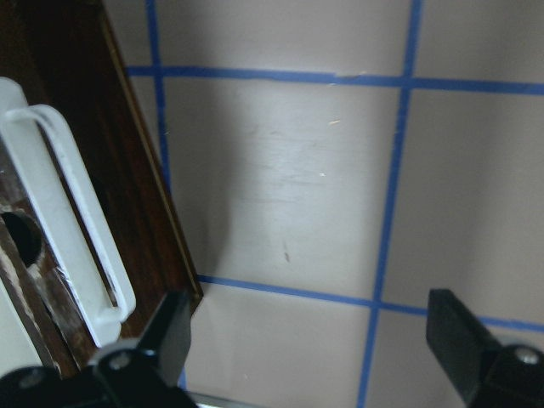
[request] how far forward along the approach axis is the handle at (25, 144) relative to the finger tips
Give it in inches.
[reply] 4 in
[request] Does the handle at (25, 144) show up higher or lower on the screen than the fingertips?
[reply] higher
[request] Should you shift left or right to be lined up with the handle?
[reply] left
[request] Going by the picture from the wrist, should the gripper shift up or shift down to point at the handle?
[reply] up
